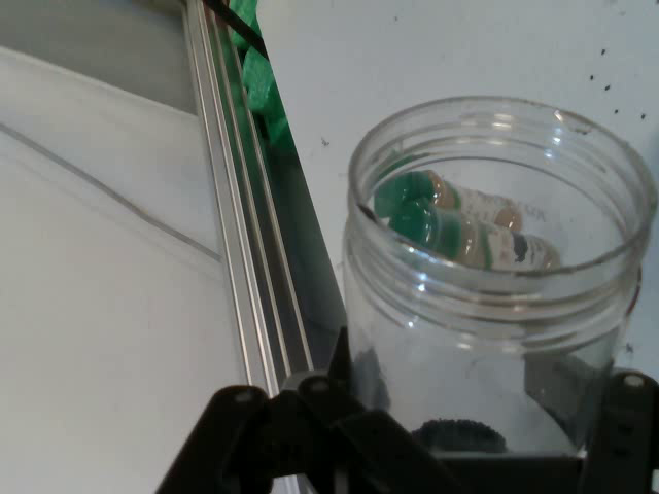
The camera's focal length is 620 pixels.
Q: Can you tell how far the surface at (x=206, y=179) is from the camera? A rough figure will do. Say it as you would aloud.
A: eighty-three centimetres
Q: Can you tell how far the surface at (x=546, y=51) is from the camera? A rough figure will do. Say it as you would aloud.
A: forty centimetres
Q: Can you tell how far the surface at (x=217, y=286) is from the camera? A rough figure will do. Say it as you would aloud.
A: seventy-three centimetres
